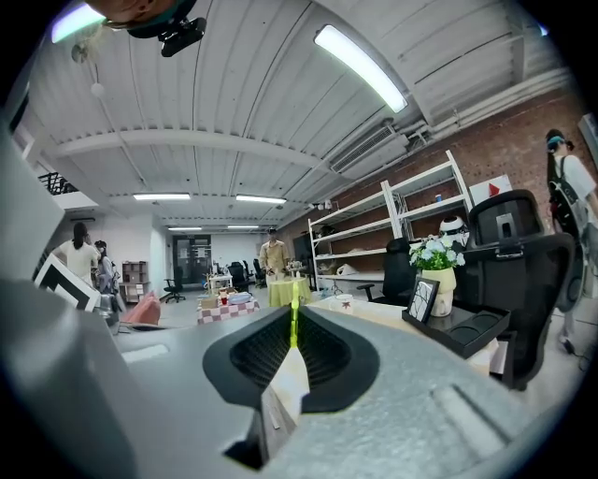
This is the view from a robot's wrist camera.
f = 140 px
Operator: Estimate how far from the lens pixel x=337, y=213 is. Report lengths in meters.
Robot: 2.696 meters
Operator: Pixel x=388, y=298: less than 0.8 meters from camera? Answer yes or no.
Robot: no
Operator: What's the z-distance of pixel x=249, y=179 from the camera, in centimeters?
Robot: 292.4 centimeters
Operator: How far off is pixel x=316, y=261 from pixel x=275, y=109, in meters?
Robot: 3.069 meters
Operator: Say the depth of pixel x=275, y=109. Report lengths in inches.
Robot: 56.0 inches
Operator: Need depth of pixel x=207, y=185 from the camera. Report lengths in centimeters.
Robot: 282.6 centimeters
